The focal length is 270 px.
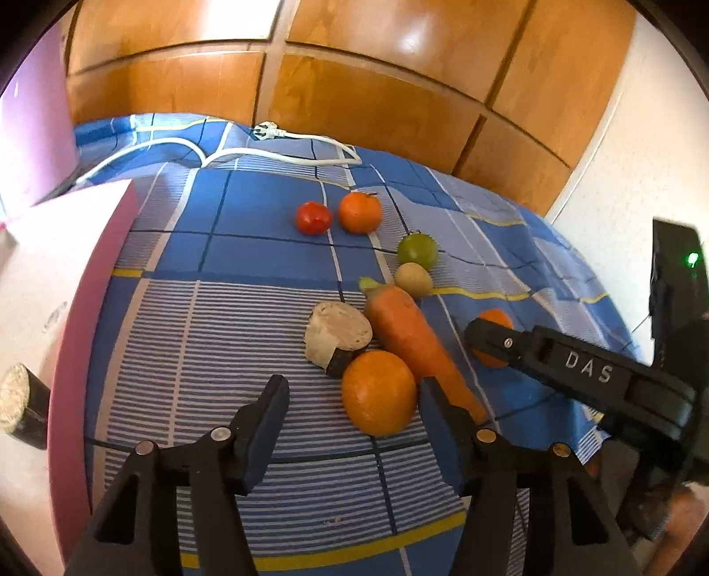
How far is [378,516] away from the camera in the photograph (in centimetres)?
8.6

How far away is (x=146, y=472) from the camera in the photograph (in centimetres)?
4.4

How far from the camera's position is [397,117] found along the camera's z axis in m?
0.399

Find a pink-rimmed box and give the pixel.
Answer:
(88, 283)

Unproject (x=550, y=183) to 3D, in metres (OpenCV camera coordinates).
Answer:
(0.519, -0.290, 0.553)

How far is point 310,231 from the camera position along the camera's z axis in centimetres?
21.1

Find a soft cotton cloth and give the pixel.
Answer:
(275,261)

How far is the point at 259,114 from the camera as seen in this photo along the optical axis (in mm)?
348

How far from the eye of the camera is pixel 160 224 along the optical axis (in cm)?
17.3

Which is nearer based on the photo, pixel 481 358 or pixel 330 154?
pixel 481 358

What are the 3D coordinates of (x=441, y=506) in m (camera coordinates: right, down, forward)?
(0.042, 0.102, 0.094)

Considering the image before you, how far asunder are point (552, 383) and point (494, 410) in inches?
2.85

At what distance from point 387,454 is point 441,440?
0.043 meters

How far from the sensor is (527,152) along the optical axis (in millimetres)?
479

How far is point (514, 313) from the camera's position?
0.229 metres

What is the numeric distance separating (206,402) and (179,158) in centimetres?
29.3

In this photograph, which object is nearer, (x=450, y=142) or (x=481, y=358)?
(x=481, y=358)

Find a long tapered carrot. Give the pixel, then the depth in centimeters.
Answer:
[410, 339], 14.1 centimeters

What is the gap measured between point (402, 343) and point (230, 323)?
9.4 cm

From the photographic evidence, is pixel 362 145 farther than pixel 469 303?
Yes
